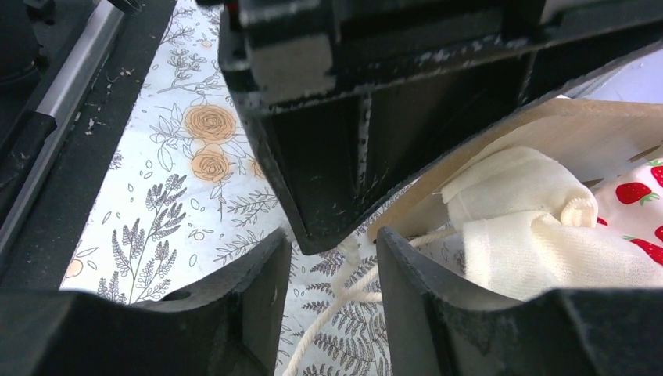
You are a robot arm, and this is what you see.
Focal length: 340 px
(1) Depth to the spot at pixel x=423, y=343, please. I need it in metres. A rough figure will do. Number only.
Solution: 0.07
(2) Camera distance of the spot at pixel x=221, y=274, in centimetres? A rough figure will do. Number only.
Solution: 9
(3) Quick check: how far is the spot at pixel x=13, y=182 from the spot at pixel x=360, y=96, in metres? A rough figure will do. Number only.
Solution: 0.23
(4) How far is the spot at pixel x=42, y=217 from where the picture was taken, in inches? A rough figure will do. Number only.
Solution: 8
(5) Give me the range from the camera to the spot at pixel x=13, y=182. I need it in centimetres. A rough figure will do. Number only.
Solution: 19
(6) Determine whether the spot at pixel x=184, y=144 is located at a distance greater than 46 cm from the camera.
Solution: no
